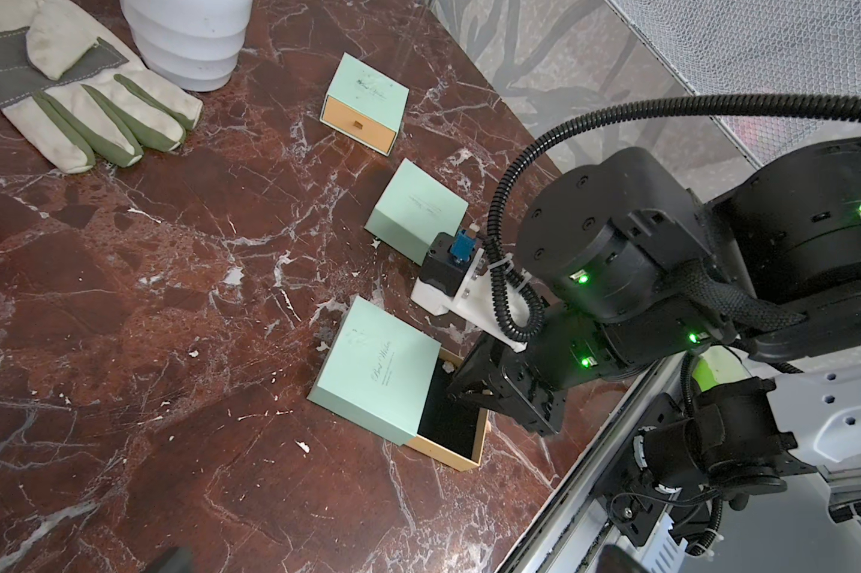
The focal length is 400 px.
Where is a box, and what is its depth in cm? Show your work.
Position in the image: (366, 100)
Edge pixels: (330, 85), (401, 122)
Size in the image = √((401 − 330)² + (122 − 85)²) = 80 px
True size ≈ 9.3 cm
Distance = focal length × true size ÷ size in the image = 400 × 9.3 ÷ 80 = 46.5 cm
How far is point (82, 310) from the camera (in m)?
0.309
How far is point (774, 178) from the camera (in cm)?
19.6
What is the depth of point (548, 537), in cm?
38.5
